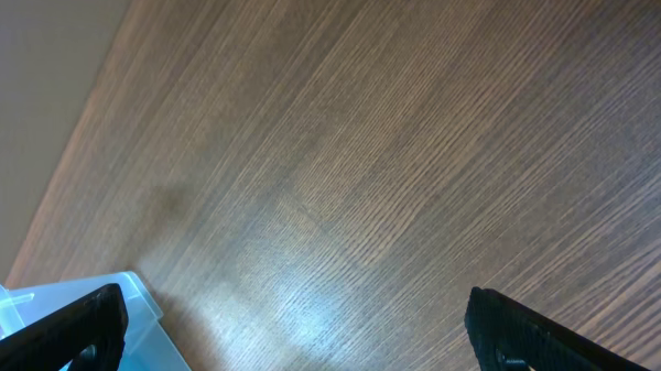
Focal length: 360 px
The container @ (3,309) appears at a camera distance of twenty-eight centimetres.
In the plane normal to the approach direction, the tool must move to align with the container by twenty-four centimetres to the left and fifteen centimetres down.
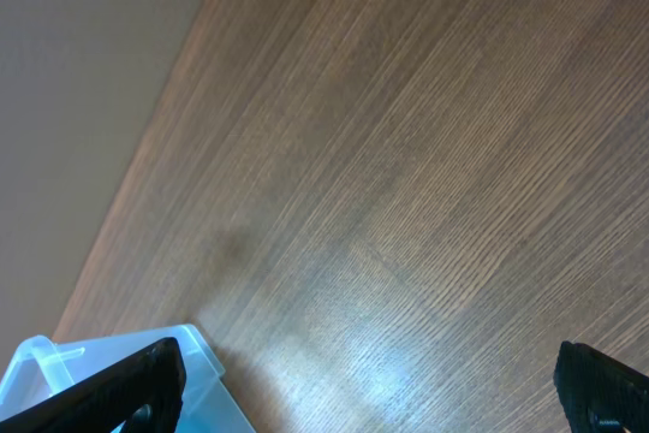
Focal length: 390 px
The container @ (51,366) appears at a camera distance of twenty-eight centimetres.
In the plane normal to the approach direction, the tool must move to align with the container by twenty-four centimetres to the left and fifteen centimetres down.
